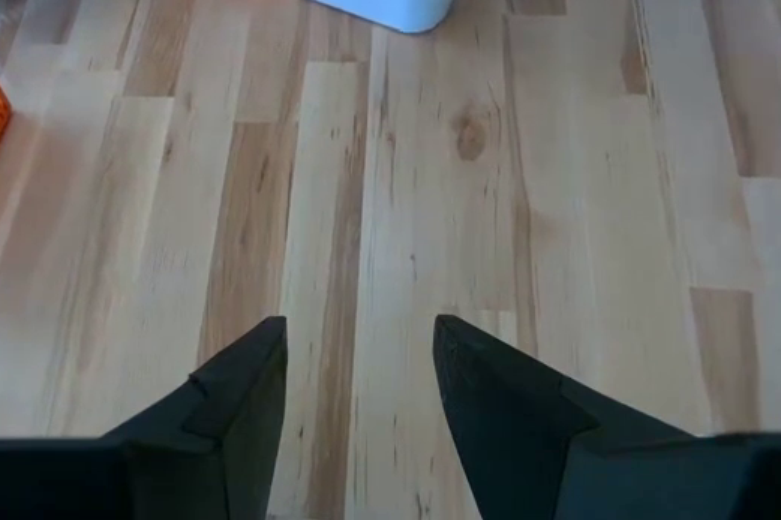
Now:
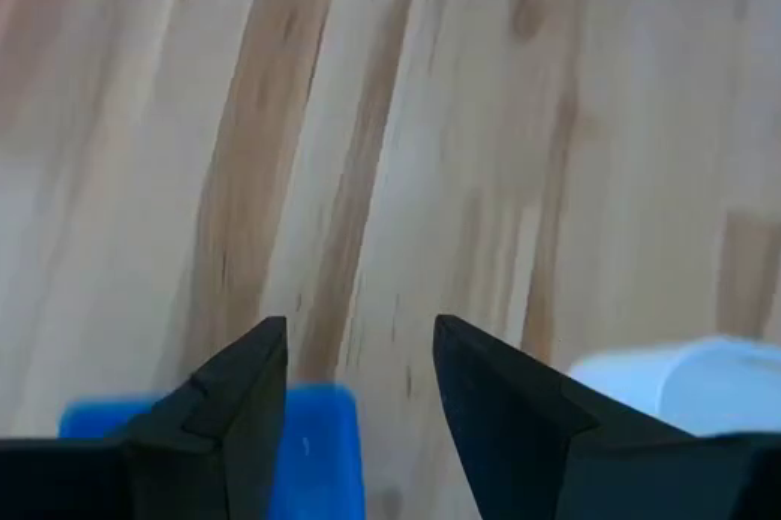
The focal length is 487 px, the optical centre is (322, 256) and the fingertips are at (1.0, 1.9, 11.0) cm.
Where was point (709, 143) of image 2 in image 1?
[656, 227]
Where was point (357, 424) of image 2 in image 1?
out of view
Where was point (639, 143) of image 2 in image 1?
[593, 235]
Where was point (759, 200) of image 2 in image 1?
[715, 274]
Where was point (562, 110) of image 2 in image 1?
[517, 214]
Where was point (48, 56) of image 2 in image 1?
[54, 233]
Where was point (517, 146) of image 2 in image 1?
[482, 254]
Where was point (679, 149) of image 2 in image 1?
[631, 236]
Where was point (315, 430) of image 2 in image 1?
out of view
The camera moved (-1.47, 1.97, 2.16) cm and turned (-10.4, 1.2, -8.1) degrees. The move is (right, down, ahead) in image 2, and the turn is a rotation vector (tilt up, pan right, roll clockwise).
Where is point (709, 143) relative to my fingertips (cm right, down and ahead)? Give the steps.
Same point in image 1: (656, 227)
Lens distortion: small
Without the rotation = (656, 227) rotated by (10.4, -1.2, 8.1) degrees = (654, 185)
Parallax in x = 654 - 709 = -55 px
Pixels from centre = 654 - 322 = 332 px
Depth = (focal length * move right - pixels from centre * move ahead) / parallax = (487 * (-1.47) - 332 * 2.16) / (-55) = (-715.89 - 717.12) / (-55) = -1433.01 / (-55) = 26.1 cm
Right of the camera ~ 21.1 cm
Down from the camera ~ -6.1 cm
Offset = (right, down, depth) - fingertips = (21.1, -6.1, 26.1) - (1.0, 1.9, 11.0) = (20.1, -8.0, 15.1) cm
Would closing now pinch that exact spot? no
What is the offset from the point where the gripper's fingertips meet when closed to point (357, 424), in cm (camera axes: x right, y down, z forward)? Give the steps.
Same point in image 1: out of view, so can't triangulate
Depth ~ 23.0 cm
Right of the camera = (x - centre x) * depth / focal length = (357 - 322) * 23.0 / 487 = 1.7 cm
Down from the camera = (y - centre y) * depth / focal length = (424 - 256) * 23.0 / 487 = 7.9 cm
Offset = (right, down, depth) - fingertips = (1.7, 7.9, 23.0) - (1.0, 1.9, 11.0) = (0.7, 6.0, 12.0) cm
Would closing now pinch that exact spot? no
